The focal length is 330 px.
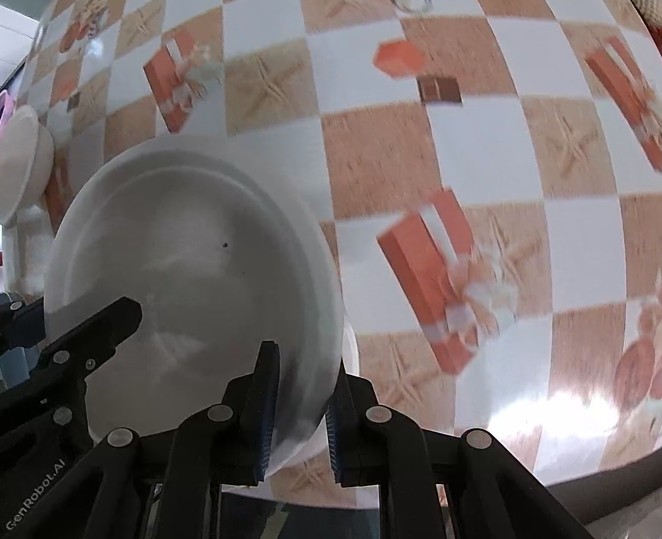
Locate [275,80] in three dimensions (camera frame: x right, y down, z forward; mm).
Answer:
(-37, -135, 203)

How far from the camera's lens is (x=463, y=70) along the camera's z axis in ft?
0.59

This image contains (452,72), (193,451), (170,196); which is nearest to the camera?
(193,451)

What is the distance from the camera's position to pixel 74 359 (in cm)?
9.7

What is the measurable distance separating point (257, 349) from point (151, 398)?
65mm

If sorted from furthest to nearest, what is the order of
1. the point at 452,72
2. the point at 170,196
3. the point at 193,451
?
the point at 452,72
the point at 170,196
the point at 193,451

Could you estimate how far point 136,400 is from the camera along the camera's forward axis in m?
0.14

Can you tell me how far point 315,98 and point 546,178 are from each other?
6.72 inches

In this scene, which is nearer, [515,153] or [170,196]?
[170,196]

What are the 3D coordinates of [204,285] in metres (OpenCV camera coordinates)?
(-0.060, 0.008, 0.148)

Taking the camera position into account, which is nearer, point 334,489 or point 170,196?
point 170,196

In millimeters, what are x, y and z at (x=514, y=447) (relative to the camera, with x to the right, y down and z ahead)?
(145, 135, 195)

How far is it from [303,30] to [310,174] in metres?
0.12

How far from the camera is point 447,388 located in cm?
20.6

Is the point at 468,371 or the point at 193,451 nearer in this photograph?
the point at 193,451

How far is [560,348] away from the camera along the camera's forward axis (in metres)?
0.19

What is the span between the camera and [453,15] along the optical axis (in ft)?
0.57

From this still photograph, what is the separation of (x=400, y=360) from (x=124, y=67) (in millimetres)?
359

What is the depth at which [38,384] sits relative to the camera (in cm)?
7.7

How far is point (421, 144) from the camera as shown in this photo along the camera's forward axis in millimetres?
202

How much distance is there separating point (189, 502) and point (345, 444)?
0.04m

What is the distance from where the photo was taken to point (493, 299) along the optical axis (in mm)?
199

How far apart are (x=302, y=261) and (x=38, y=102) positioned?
45.0 cm
